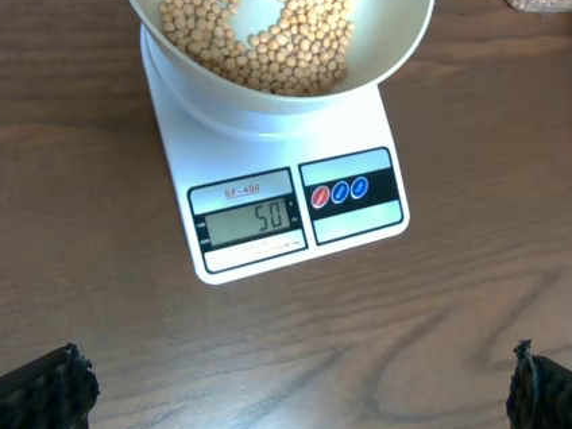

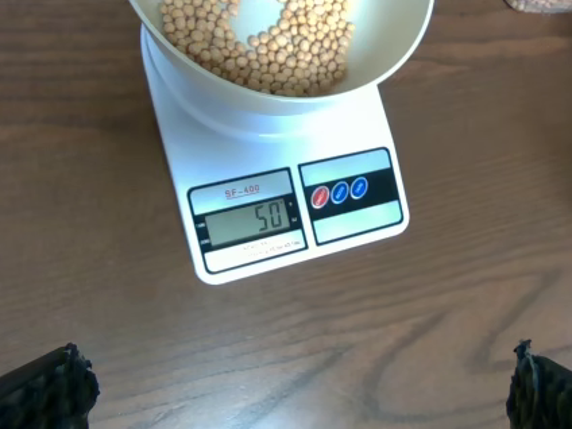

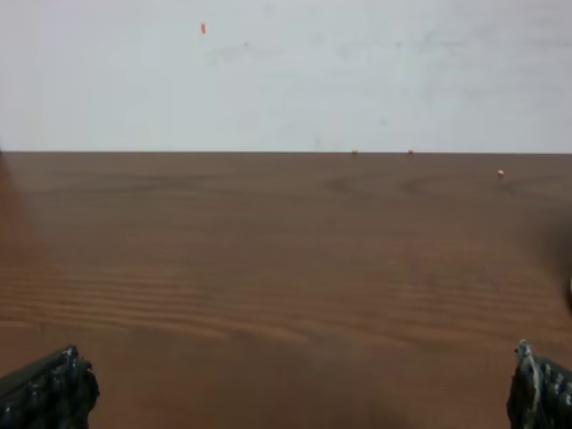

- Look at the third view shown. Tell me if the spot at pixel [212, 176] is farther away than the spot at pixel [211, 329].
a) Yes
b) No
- a)
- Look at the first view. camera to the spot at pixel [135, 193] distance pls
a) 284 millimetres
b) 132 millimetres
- a)
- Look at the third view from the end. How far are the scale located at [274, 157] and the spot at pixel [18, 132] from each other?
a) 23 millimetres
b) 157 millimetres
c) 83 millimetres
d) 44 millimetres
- b)
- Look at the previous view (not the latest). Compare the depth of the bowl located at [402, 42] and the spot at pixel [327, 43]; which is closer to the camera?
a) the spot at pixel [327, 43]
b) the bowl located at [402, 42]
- b)
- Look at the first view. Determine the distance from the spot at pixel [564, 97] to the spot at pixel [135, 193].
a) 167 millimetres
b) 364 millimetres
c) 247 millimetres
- b)
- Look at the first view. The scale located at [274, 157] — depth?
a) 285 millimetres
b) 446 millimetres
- a)
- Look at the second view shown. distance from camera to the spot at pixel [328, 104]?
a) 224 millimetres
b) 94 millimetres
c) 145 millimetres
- a)
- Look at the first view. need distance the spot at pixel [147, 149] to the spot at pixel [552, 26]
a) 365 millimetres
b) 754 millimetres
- a)
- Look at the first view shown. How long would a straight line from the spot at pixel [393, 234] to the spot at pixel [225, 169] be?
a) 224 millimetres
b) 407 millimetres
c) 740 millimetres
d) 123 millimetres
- d)
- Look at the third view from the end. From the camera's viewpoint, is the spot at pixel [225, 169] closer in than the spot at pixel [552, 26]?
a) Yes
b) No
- a)
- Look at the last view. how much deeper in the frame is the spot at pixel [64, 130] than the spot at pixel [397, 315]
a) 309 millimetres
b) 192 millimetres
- a)
